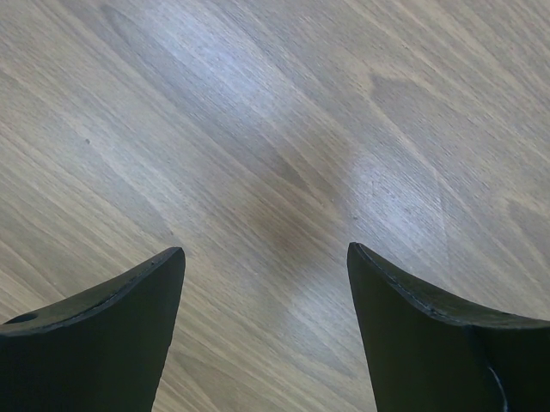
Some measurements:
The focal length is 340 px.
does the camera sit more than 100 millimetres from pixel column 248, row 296 yes
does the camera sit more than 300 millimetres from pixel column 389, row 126 no
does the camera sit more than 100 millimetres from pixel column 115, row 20 yes
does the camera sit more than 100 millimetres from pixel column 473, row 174 yes
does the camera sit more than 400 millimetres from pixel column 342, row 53 no
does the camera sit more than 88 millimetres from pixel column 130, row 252 yes
